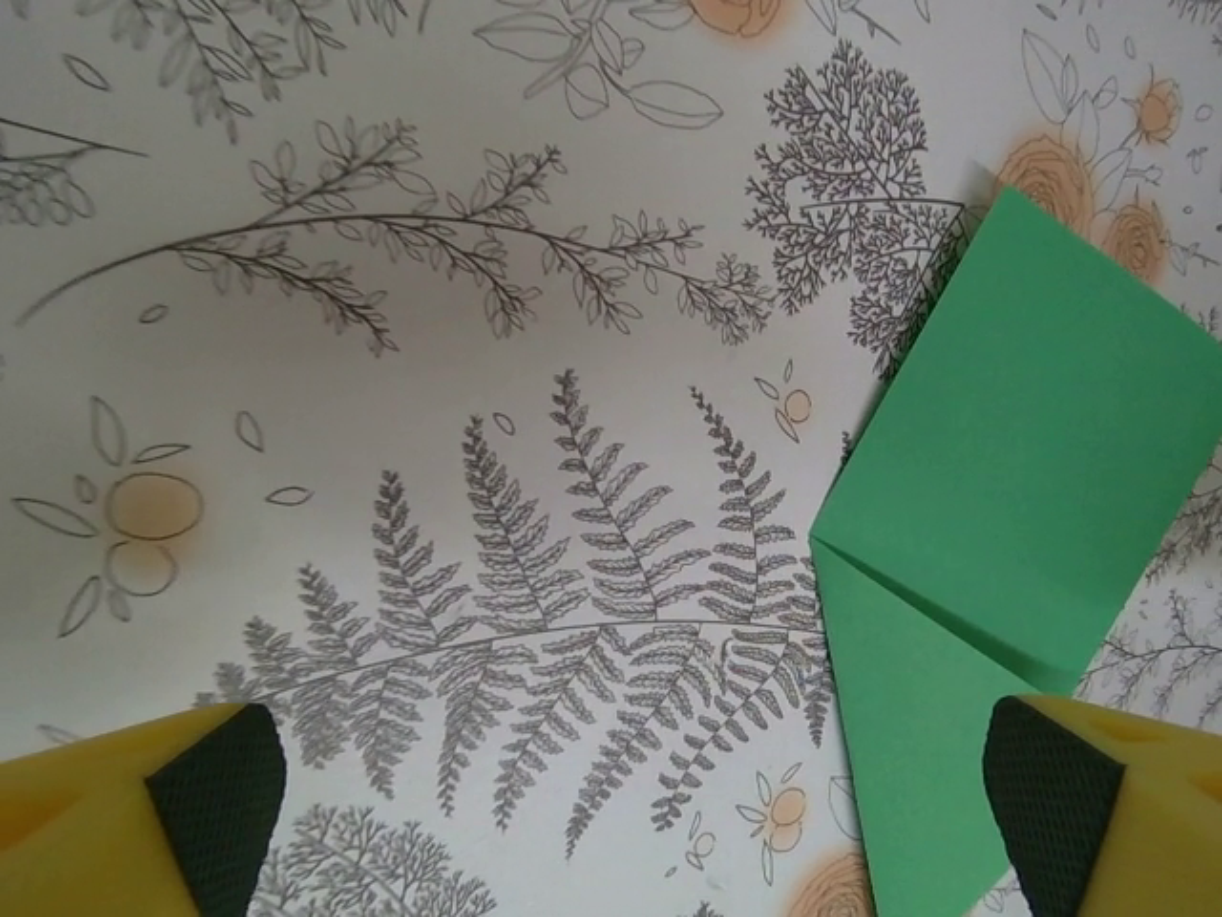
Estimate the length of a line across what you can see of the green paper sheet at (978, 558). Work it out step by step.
Actual span ≈ 15.0 cm
Edges: (857, 797), (1124, 271)
Apparent span = √((1124 − 857)² + (797 − 271)²) = 590 px
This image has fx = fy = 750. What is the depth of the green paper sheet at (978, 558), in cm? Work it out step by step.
Distance from the camera = focal length × actual span ÷ apparent span = 750 × 15.0 ÷ 590 = 19.1 cm
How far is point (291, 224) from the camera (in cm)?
11.9
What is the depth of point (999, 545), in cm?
18.9
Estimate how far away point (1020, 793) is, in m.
0.09
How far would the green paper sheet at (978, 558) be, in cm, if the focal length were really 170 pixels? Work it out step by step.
Distance from the camera = focal length × actual span ÷ apparent span = 170 × 15.0 ÷ 590 = 4.3 cm
